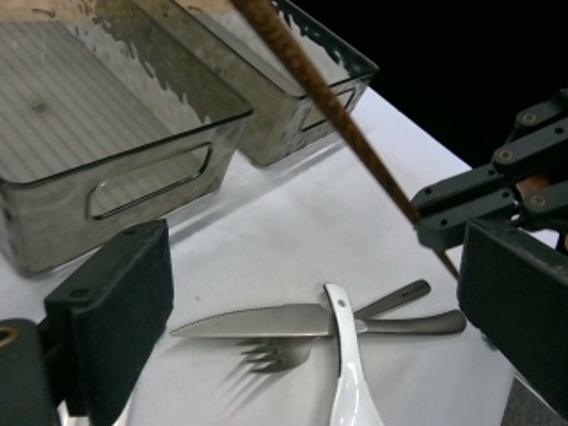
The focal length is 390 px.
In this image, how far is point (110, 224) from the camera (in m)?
0.225

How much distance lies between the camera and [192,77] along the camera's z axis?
0.279m

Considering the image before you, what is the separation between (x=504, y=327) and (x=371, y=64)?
0.354 metres

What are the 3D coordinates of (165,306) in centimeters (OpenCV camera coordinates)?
(-2.9, 2.3, 9.5)

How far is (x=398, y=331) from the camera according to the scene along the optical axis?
27.4 cm

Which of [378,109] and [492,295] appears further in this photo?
[378,109]

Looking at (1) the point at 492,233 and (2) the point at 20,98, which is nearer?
(1) the point at 492,233

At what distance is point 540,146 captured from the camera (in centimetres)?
16.1

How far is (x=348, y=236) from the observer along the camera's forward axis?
1.074 feet

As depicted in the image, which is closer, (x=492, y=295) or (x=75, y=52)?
(x=492, y=295)

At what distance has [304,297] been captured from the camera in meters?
0.271

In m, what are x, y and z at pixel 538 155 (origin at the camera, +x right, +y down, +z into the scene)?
(0.108, -0.024, 0.161)

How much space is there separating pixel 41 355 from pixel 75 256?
0.608 ft

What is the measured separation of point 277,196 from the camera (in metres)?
0.327

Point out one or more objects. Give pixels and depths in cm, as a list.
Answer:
- steel knife (283, 320): 23.9 cm

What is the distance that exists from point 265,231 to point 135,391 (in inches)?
5.55

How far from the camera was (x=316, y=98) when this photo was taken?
9.6cm

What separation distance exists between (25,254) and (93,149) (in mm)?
111
